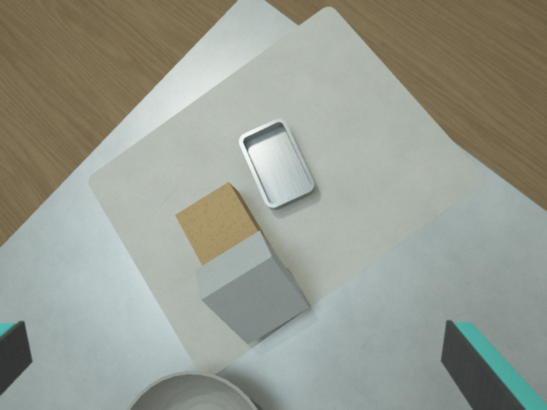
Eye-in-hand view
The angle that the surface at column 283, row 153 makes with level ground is 0°.
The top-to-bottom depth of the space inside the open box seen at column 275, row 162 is 17 mm.
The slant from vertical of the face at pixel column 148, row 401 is 26°.
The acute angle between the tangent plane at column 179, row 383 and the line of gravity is 34°.
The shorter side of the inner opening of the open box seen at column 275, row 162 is 52 mm.
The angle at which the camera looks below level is 78°.
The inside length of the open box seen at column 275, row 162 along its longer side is 87 mm.
